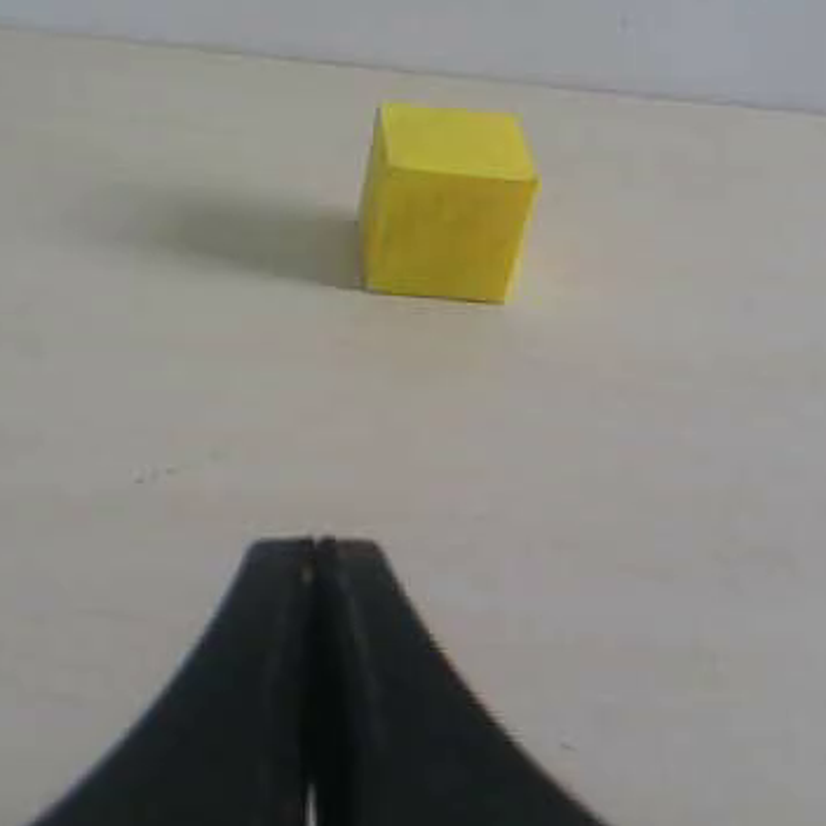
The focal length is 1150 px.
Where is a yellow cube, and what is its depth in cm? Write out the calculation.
Position in the image: (447, 202)
Edge pixels: (440, 297), (458, 108)
Apparent span = √((458 − 440)² + (297 − 108)²) = 190 px
Actual span ≈ 7.9 cm
Depth = focal length × actual span ÷ apparent span = 1150 × 7.9 ÷ 190 = 47.8 cm
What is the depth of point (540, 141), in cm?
60.3
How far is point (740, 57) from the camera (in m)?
0.641
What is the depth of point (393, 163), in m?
0.441
